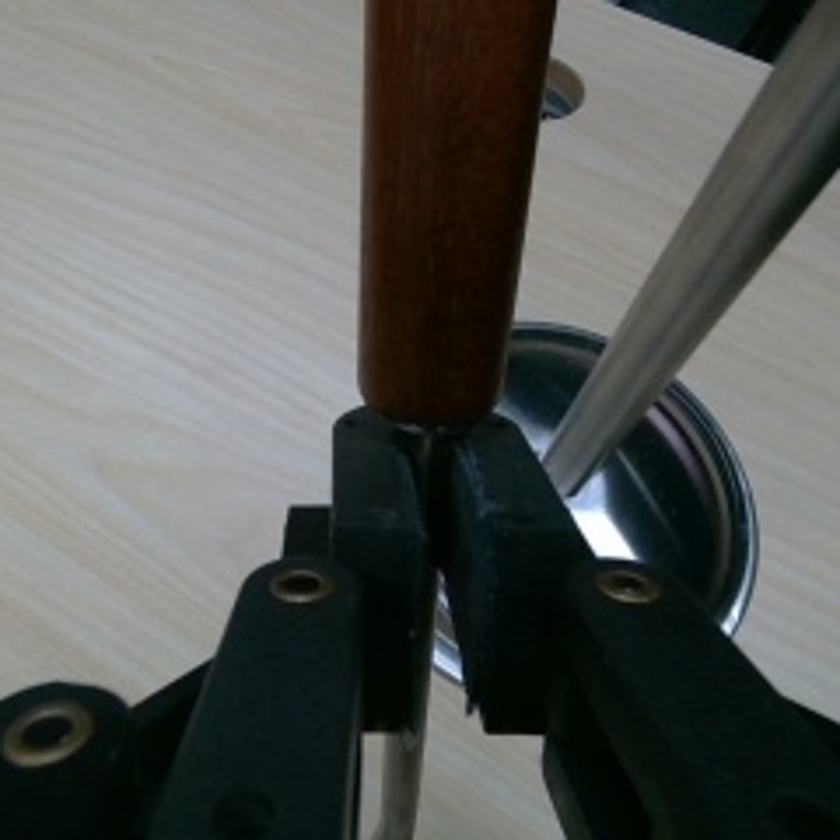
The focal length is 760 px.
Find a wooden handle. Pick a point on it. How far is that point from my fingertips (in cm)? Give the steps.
Where the fingertips would meet: pixel (412, 463), depth ≈ 11.2 cm
Wooden handle: pixel (453, 50), depth ≈ 7.0 cm
Forward = object depth − fingertip depth = 7.0 − 11.2 = -4.2 cm
Right of the fingertips ≈ 0.1 cm
Down from the fingertips ≈ -4.1 cm
Distance = √(forward² + right² + down²) = √((-4.2)² + 0.1² + (-4.1)²) = 5.9 cm
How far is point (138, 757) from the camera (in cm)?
6.2
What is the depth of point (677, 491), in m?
0.275
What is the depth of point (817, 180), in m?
0.124
